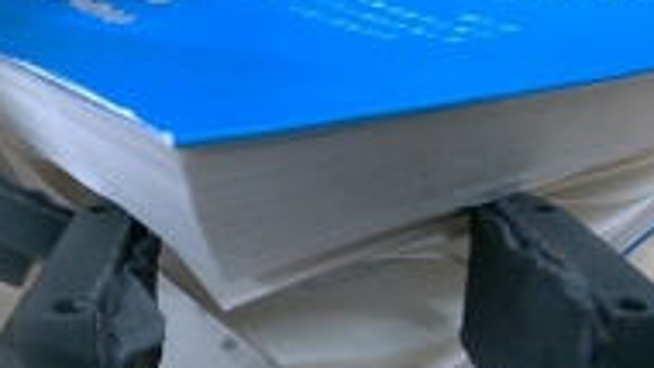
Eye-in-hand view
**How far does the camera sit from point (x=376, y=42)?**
Roughly 3.9 inches.

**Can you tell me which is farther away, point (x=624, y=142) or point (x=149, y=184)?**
I think point (x=624, y=142).

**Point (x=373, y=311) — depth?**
About 4.5 inches from the camera.

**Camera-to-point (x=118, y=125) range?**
Depth: 3.2 inches.

